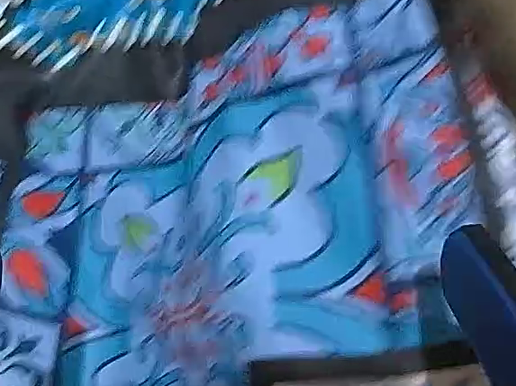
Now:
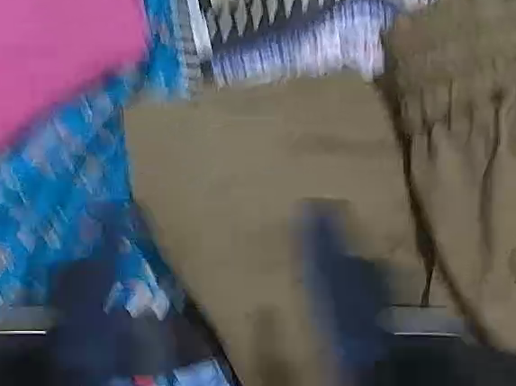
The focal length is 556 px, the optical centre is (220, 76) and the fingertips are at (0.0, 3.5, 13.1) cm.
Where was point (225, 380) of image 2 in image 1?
out of view
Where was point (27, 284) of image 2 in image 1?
out of view
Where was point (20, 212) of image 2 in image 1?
out of view
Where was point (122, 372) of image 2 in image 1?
[297, 5]
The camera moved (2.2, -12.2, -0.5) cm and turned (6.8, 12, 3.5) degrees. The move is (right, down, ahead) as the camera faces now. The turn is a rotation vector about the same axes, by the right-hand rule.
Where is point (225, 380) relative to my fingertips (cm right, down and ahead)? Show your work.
Same point in image 1: out of view, so can't triangulate
Depth by eye: about 18.9 cm
Right of the camera: about 0.2 cm
Down from the camera: about 11.6 cm
From the fingertips = (right, down, depth) - fingertips = (0.2, 11.6, 18.9) - (0.0, 3.5, 13.1) = (0.2, 8.1, 5.8) cm
Would the fingertips close on that exact spot? no
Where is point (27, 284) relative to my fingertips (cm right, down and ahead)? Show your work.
Same point in image 1: out of view, so can't triangulate
Depth by eye: about 25.1 cm
Right of the camera: about -9.6 cm
Down from the camera: about 10.4 cm
From the fingertips = (right, down, depth) - fingertips = (-9.6, 10.4, 25.1) - (0.0, 3.5, 13.1) = (-9.6, 6.9, 12.0) cm
Would the fingertips close on that exact spot? no
